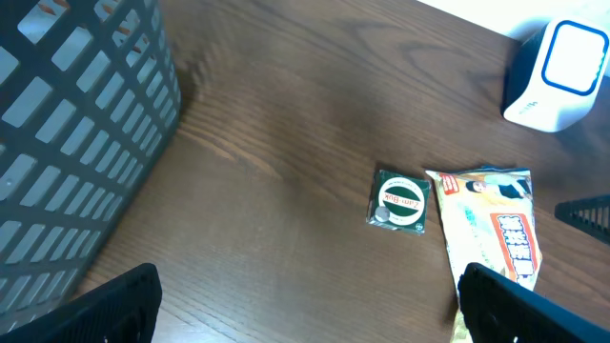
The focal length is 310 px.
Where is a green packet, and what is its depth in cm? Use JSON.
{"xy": [398, 194], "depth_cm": 35.8}
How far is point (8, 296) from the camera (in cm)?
19.8
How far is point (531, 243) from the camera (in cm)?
33.1
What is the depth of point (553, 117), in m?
0.408
